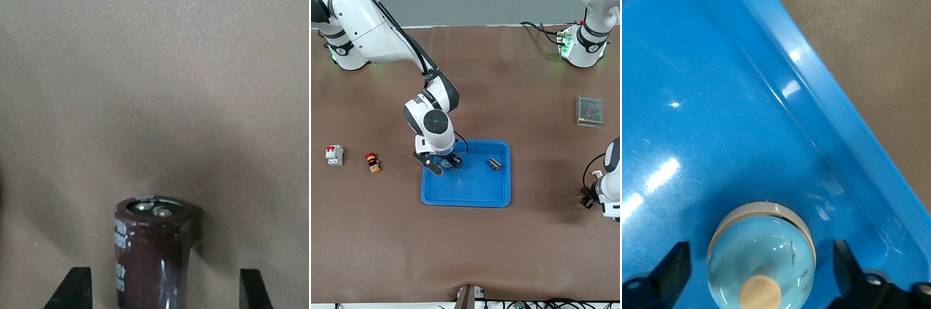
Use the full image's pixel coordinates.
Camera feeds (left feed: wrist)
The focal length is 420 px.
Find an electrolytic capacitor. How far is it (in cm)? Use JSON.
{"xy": [151, 282], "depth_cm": 14.8}
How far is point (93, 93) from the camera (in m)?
0.17
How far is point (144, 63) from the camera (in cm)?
16.2
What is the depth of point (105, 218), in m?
0.18
